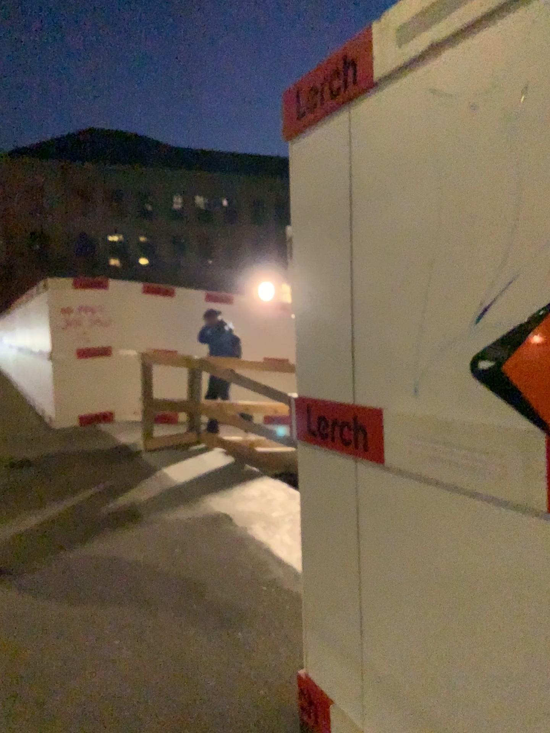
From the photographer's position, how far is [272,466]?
3.38 feet

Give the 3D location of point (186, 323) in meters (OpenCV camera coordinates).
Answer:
(-0.15, -0.06, 1.02)

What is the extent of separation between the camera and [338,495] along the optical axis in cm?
111

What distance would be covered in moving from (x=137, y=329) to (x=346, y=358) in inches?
13.8

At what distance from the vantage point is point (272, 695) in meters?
2.19

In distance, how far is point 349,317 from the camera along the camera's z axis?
1028mm

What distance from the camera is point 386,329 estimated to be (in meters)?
1.02

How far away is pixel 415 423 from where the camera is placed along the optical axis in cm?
103

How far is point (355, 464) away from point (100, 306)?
1.64 ft

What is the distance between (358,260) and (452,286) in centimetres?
16

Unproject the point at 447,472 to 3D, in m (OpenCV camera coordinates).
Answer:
(0.29, 0.19, 1.02)

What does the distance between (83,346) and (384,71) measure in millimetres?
627

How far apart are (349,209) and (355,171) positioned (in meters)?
0.06

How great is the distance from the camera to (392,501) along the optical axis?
1.00 m

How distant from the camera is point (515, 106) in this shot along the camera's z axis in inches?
44.3

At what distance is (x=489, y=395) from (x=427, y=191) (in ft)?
1.50

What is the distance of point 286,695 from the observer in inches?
86.9

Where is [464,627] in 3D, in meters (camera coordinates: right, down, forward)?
(0.29, 0.41, 0.94)

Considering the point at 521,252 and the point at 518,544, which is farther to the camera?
the point at 521,252

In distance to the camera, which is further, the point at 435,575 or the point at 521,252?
the point at 521,252
